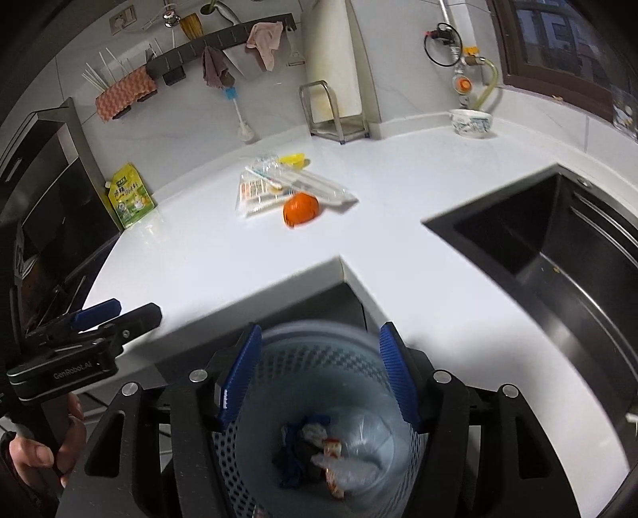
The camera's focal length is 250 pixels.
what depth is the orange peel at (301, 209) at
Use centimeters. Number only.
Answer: 28.5
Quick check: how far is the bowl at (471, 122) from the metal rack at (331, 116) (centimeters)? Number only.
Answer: 33.2
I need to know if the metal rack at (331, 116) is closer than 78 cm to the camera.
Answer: yes
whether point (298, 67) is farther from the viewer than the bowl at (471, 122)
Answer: yes
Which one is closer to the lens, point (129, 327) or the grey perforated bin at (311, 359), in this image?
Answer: point (129, 327)
